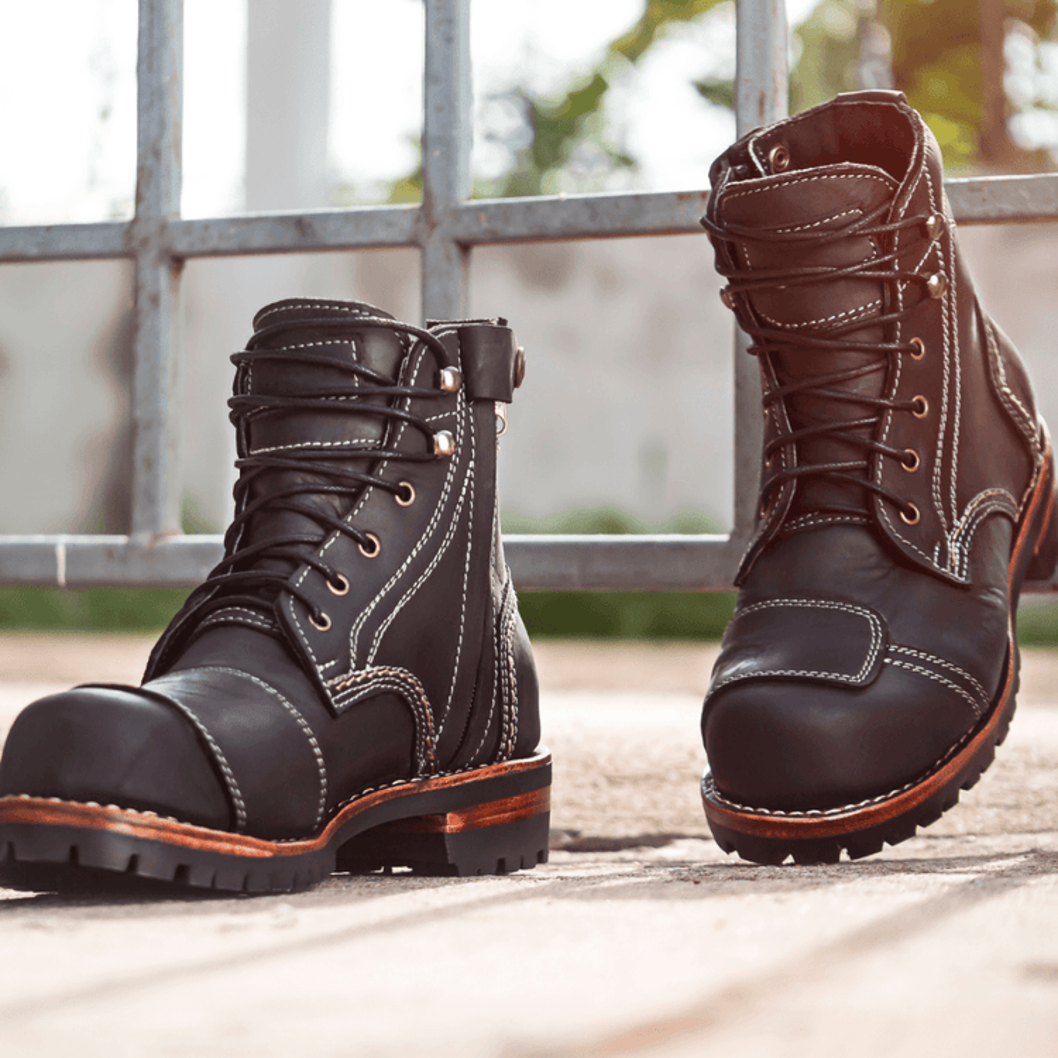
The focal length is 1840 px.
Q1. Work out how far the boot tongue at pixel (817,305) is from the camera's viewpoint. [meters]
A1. Depth: 0.690 m.

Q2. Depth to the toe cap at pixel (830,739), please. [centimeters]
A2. The camera is 61.6 cm from the toe cap at pixel (830,739).

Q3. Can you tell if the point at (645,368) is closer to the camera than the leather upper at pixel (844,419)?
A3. no

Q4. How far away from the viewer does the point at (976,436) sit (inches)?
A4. The camera is 28.0 in from the point at (976,436).

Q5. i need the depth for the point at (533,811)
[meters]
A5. Its depth is about 0.671 m.

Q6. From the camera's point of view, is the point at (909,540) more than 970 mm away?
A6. no

